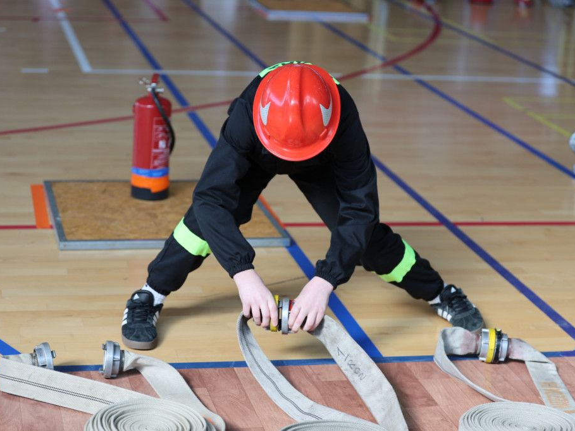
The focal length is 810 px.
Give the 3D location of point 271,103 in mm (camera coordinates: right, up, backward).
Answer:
(-53, 374, -2711)

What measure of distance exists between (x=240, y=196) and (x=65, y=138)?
3185 millimetres

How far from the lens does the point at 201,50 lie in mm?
9059

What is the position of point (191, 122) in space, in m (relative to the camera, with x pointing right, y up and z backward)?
(-0.77, 0.74, -6.49)

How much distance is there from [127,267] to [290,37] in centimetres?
672

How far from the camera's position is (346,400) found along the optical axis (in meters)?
3.03

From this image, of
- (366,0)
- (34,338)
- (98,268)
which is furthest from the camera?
(366,0)

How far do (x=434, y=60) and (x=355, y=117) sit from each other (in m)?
6.89

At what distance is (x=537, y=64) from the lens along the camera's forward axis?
9526 millimetres

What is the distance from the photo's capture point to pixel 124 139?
19.6 ft

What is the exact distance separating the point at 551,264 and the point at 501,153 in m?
2.05

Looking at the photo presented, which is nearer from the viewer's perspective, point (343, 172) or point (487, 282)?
point (343, 172)

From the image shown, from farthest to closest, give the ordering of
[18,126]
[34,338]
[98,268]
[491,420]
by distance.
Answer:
[18,126] > [98,268] > [34,338] > [491,420]

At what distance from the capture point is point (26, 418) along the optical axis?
276cm

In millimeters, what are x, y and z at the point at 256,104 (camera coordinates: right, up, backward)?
(-107, 384, -2799)

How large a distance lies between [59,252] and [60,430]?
1551mm

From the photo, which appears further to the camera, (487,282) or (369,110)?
(369,110)

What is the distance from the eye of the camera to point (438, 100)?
7642mm

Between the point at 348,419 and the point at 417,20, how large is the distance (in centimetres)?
1014

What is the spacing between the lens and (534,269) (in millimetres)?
4272

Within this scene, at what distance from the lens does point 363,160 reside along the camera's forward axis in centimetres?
290

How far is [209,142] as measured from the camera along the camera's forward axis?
6034 mm

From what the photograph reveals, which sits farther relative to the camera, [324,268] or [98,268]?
[98,268]
